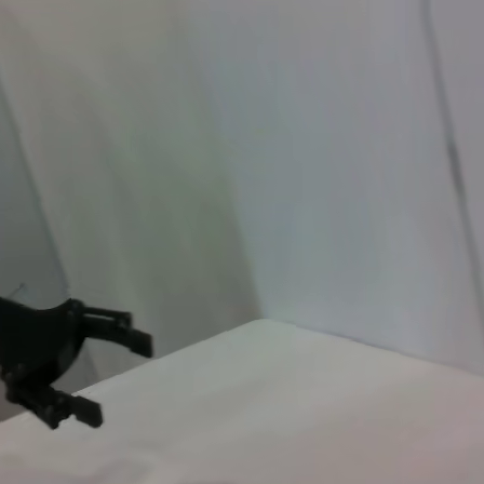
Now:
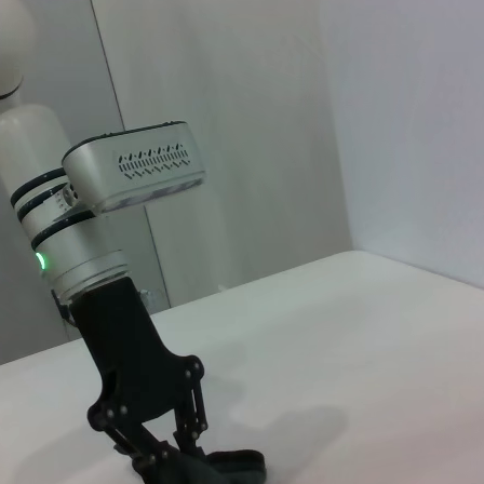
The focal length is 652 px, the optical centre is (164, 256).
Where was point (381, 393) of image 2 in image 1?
[284, 441]
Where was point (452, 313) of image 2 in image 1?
[343, 367]
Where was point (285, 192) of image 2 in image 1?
[198, 271]
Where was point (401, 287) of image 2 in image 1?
[300, 348]
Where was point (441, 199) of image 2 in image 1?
[325, 266]
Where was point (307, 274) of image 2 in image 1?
[218, 343]
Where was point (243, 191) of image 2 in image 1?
[159, 272]
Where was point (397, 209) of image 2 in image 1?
[291, 278]
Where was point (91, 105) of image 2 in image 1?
[9, 198]
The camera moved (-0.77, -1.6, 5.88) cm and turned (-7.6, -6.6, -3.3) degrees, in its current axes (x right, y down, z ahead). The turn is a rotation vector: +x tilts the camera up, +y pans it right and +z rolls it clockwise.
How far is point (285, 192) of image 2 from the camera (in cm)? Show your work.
In image 1: (198, 271)
Lens distortion: small
With the camera's turn undone = (198, 271) rotated by (7.6, 6.6, 3.3) degrees = (276, 188)
Disparity in x = 276 - 285 = -9 px, too small to triangulate
Depth ≈ 123.4 cm
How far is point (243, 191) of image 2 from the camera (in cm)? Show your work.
In image 1: (159, 272)
Lens distortion: small
With the camera's turn undone = (159, 272) rotated by (7.6, 6.6, 3.3) degrees = (236, 187)
Disparity in x = 236 - 243 = -7 px, too small to triangulate
Depth ≈ 140.2 cm
